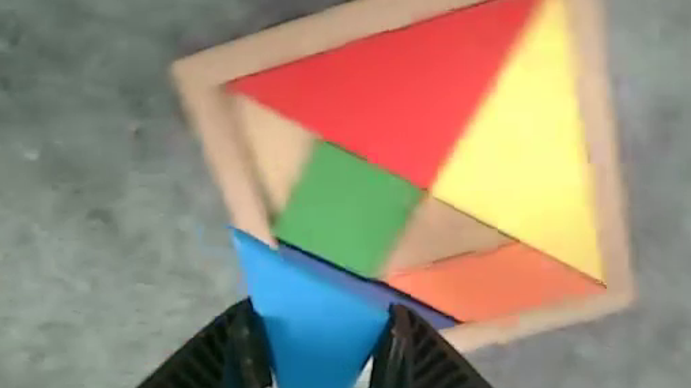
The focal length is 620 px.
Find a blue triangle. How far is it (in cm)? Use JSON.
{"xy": [312, 353], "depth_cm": 12.2}
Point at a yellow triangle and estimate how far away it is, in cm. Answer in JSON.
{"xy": [529, 162], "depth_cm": 20.2}
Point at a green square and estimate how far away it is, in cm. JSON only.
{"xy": [346, 208], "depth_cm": 20.4}
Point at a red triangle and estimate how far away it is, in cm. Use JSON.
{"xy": [400, 93], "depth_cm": 19.2}
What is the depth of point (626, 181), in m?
0.216
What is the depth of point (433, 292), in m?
0.220
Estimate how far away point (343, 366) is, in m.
0.123
